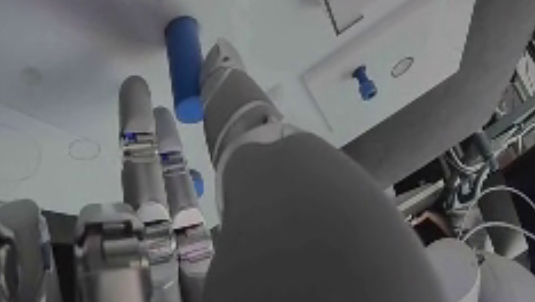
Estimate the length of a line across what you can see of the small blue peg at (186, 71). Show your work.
Actual span ≈ 4.4 cm
Edge pixels: (179, 17), (194, 121)
Span in the image = √((194 - 179)² + (121 - 17)²) = 105 px
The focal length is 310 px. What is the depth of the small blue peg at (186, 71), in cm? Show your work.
Distance from the camera = focal length · actual span / span in the image = 310 · 4.4 / 105 = 13.0 cm
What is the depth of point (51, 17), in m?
0.114
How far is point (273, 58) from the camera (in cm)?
19.3
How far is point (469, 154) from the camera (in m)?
1.091
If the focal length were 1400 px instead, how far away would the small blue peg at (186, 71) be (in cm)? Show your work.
Distance from the camera = focal length · actual span / span in the image = 1400 · 4.4 / 105 = 58.7 cm
